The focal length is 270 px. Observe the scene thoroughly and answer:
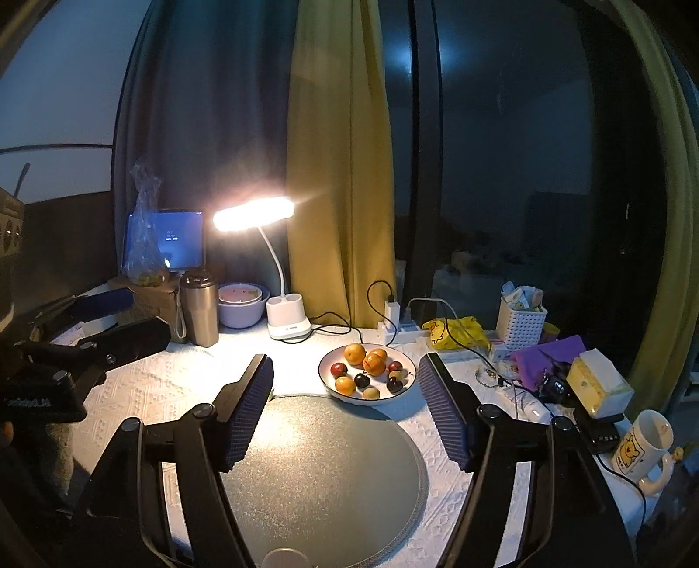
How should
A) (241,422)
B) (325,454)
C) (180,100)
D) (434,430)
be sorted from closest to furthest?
(241,422) < (325,454) < (434,430) < (180,100)

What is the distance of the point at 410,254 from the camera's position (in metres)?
0.68

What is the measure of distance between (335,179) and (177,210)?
1.458ft

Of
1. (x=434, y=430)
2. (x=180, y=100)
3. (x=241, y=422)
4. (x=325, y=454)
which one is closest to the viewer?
(x=241, y=422)

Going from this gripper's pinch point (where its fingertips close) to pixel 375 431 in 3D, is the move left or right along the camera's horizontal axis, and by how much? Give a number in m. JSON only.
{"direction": "right", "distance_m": 0.042}

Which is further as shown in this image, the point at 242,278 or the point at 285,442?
the point at 242,278

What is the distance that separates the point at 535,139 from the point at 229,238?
940 mm

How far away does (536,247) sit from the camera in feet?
2.22

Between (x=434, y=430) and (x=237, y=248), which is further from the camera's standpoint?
(x=237, y=248)

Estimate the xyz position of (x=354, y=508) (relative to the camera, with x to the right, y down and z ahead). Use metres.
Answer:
(0.009, 0.257, 0.232)

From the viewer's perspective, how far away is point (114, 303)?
0.16 meters

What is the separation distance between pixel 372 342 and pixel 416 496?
15.74 inches

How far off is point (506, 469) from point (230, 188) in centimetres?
73.1

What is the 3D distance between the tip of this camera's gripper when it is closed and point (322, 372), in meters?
0.36

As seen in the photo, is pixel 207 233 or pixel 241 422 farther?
pixel 207 233

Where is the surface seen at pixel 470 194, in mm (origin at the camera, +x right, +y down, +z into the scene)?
(326, -240, 626)

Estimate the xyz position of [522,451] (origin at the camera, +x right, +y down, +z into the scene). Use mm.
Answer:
(54, 50, 57)

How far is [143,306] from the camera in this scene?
0.51 meters

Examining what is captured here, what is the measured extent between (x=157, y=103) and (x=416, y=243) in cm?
83.9

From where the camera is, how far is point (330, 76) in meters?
0.44

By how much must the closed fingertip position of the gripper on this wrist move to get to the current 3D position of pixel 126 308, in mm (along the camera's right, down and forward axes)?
(-181, -18, 36)

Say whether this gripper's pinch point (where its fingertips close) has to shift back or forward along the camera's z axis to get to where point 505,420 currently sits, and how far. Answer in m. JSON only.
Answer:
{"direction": "back", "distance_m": 0.062}

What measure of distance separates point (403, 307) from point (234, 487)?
56.4 cm

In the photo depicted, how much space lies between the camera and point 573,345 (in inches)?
17.04

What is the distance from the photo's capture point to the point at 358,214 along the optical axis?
0.58m

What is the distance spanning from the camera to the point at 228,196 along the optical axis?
2.067ft

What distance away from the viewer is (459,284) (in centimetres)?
71.3
